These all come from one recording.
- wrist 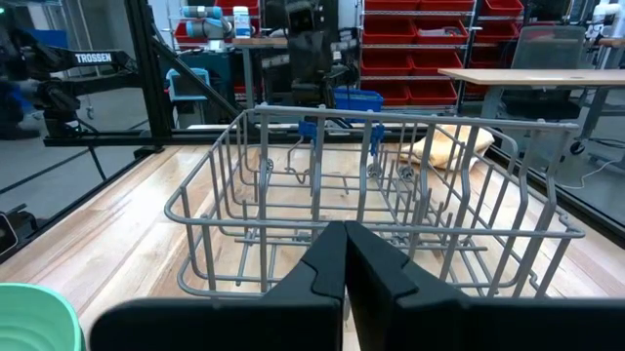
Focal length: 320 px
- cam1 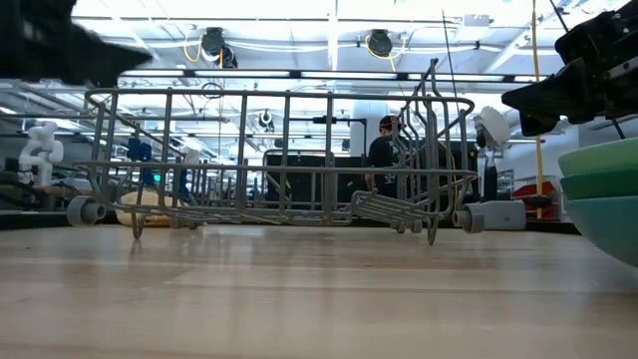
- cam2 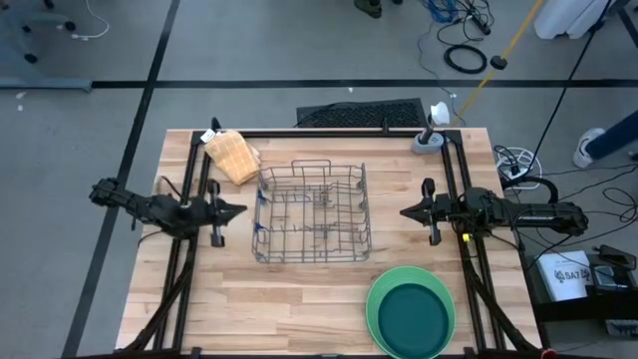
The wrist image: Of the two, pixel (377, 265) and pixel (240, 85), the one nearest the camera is pixel (377, 265).
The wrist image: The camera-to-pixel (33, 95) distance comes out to 68 centimetres.
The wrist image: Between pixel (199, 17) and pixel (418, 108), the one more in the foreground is pixel (199, 17).
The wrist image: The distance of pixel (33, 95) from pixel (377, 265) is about 90 centimetres.
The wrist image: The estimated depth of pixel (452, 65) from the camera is 365 centimetres.
